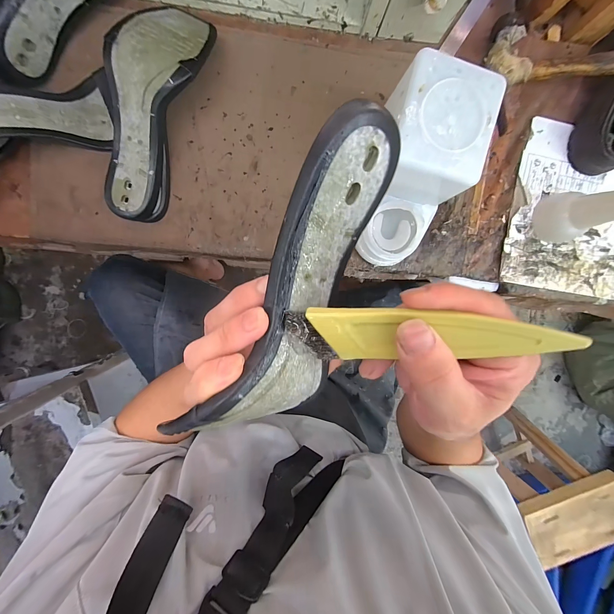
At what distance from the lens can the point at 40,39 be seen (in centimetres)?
30.0

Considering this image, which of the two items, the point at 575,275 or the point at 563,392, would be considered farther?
the point at 563,392

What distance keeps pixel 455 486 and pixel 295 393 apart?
236 mm

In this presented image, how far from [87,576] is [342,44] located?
0.59 metres

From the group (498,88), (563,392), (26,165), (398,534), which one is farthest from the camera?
(563,392)

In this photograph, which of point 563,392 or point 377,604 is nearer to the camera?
point 377,604

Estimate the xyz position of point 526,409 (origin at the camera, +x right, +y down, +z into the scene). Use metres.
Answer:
(0.994, 0.466, 1.215)

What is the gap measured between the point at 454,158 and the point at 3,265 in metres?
1.41

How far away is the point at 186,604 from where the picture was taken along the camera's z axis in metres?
0.17

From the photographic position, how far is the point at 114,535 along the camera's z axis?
0.20 m

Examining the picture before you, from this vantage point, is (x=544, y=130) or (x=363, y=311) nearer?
(x=363, y=311)

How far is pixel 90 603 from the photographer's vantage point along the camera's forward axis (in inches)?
6.68

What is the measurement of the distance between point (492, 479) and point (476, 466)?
19 millimetres

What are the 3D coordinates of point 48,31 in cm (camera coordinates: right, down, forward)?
(-28.9, -30.8, 30.1)

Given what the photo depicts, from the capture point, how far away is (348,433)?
1.211ft

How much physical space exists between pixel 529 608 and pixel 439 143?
38.9cm

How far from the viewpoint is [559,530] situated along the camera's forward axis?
74.4cm

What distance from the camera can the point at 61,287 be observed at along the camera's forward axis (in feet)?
3.27

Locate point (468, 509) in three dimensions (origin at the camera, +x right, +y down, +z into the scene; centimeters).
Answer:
(15.3, 19.3, 25.6)

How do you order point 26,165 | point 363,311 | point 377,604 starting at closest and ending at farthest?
point 363,311 < point 377,604 < point 26,165

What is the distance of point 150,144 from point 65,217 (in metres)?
0.15

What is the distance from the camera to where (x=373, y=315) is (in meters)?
0.14

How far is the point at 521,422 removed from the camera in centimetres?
101.0
